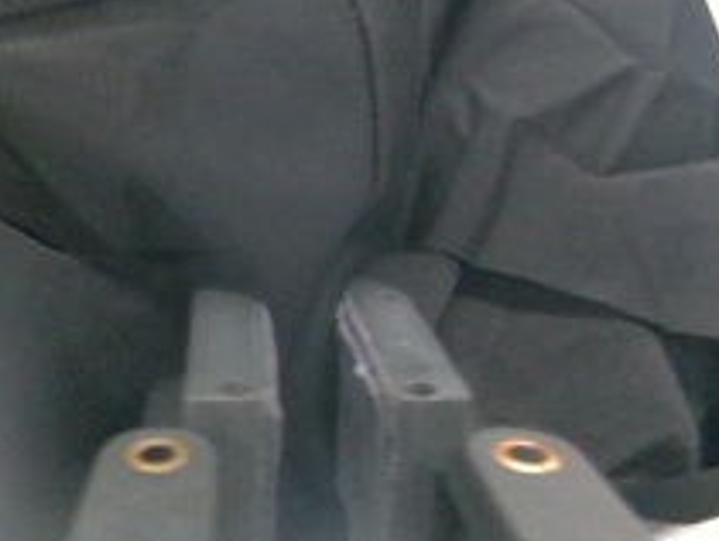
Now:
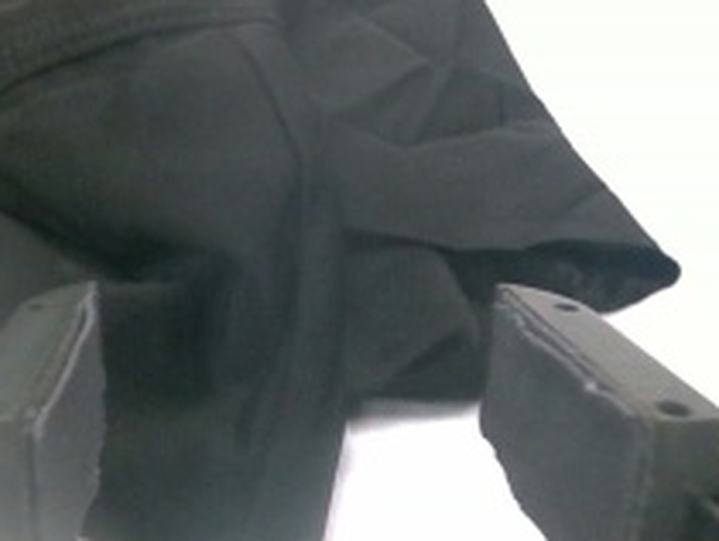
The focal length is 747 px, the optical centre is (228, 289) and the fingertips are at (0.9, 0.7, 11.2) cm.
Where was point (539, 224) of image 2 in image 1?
out of view
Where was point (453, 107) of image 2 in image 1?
[664, 129]
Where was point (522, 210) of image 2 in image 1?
out of view
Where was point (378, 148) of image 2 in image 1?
[566, 173]
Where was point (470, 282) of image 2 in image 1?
[690, 378]
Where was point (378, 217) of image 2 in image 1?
[555, 265]
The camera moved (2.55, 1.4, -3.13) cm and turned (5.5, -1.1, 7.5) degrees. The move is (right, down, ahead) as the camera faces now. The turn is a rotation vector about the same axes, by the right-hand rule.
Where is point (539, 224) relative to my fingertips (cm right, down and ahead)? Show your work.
In image 1: out of view, so can't triangulate
Estimated depth ≈ 12.9 cm
Right of the camera = (x − centre x) × depth / focal length = (539 − 228) × 12.9 / 747 = 5.4 cm
Down from the camera = (y − centre y) × depth / focal length = (224 − 289) × 12.9 / 747 = -1.1 cm
Offset = (right, down, depth) − fingertips = (5.4, -1.1, 12.9) − (0.9, 0.7, 11.2) = (4.5, -1.8, 1.7) cm
Between the fingers? no
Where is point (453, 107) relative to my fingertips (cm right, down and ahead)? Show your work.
In image 1: (664, 129)
Lens distortion: small
With the camera's turn undone = (664, 129) rotated by (-5.5, 1.1, -7.5) degrees = (655, 146)
Parallax in x = 655 − 453 = 202 px
Pixels from centre = 655 − 228 = 427 px
Depth = (focal length × move right − pixels from centre × move ahead) / parallax = (747 × 2.55 − 427 × (-3.13)) / 202 = (1904.85 − (-1336.51)) / 202 = 3241.36 / 202 = 16.0 cm
Right of the camera = (x − centre x) × depth / focal length = (453 − 228) × 16.0 / 747 = 4.8 cm
Down from the camera = (y − centre y) × depth / focal length = (107 − 289) × 16.0 / 747 = -3.9 cm
Offset = (right, down, depth) − fingertips = (4.8, -3.9, 16.0) − (0.9, 0.7, 11.2) = (3.9, -4.6, 4.8) cm
Between the fingers? no
